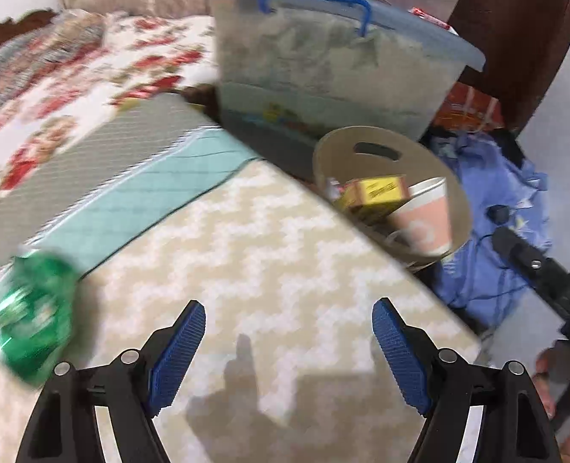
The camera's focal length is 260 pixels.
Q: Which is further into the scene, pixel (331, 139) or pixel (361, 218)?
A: I'd go with pixel (331, 139).
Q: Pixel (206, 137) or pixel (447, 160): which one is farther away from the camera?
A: Pixel (447, 160), I'd say.
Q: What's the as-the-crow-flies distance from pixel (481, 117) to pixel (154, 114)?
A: I'd say 1111 millimeters.
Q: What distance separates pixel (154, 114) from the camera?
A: About 307 millimeters from the camera.
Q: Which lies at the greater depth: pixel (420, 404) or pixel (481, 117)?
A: Pixel (481, 117) is further.
